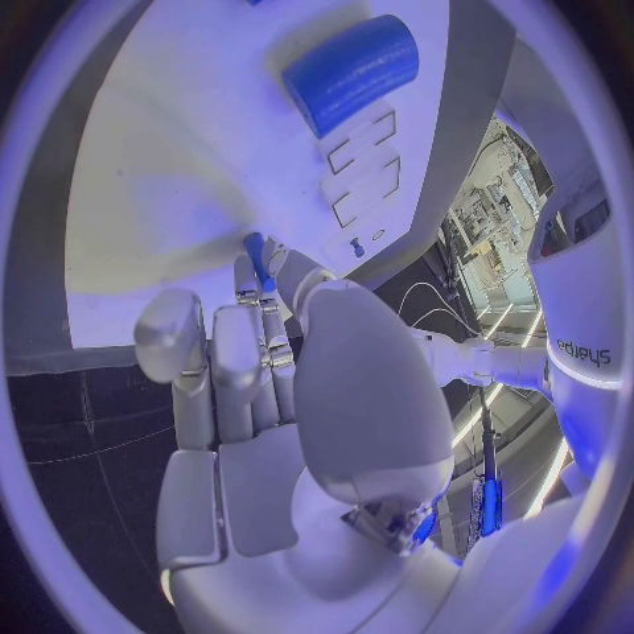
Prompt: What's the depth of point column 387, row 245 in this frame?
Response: About 13 in

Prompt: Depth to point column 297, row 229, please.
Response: About 7 in

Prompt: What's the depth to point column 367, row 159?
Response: About 4 in

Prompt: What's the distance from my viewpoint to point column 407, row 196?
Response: About 8 in

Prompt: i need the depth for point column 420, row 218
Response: About 12 in

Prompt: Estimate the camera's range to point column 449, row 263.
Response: About 25 in

